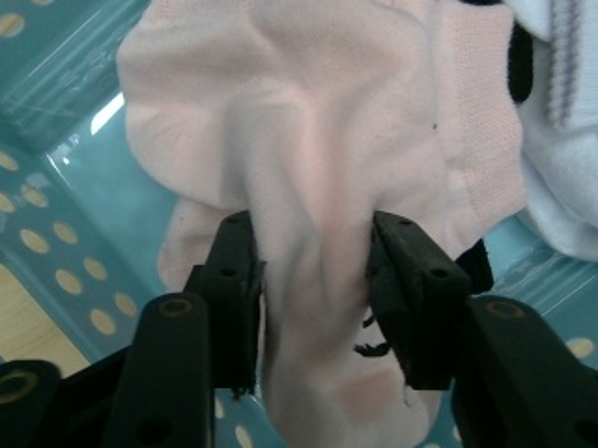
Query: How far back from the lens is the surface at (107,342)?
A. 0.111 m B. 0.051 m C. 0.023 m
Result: A
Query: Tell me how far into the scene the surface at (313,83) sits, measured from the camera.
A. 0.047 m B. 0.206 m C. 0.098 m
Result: C
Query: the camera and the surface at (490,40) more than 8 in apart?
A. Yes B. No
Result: B
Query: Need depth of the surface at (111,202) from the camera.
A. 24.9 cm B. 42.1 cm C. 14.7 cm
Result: C
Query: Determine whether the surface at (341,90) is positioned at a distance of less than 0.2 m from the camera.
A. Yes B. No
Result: A
